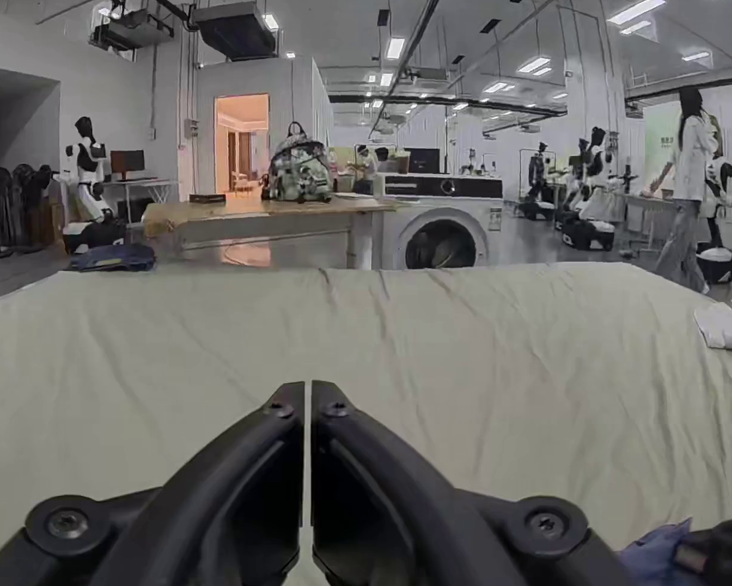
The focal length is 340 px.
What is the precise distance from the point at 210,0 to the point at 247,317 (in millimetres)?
7218

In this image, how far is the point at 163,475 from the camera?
281 mm

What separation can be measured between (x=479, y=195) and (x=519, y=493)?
4.612 ft

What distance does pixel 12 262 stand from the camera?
2.39m

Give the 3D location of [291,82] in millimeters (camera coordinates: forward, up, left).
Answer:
(5449, 3940, 1296)

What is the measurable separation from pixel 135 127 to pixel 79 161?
2800 millimetres

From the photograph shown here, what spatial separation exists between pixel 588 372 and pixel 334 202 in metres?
1.08

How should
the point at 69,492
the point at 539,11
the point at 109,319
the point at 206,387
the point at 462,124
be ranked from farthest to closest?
the point at 462,124, the point at 539,11, the point at 109,319, the point at 206,387, the point at 69,492

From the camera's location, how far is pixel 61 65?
262.3 cm

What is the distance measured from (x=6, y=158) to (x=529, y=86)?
10939mm

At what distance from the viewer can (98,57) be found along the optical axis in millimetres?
3269

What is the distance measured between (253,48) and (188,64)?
137.5cm

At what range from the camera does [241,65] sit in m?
5.22

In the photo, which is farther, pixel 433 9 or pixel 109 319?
pixel 433 9

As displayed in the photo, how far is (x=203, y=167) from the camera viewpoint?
19.120ft

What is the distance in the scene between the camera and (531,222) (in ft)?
19.70

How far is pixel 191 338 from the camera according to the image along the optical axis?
1.778 ft

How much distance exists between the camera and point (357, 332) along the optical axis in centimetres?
64.0

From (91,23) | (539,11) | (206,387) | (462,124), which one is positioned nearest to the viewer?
(206,387)

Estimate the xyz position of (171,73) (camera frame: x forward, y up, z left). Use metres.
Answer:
(4.532, 3.928, 3.418)

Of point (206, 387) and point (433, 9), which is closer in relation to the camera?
point (206, 387)

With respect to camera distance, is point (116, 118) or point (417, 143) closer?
point (116, 118)

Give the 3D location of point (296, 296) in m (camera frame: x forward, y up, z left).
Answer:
(0.789, -0.009, 0.162)
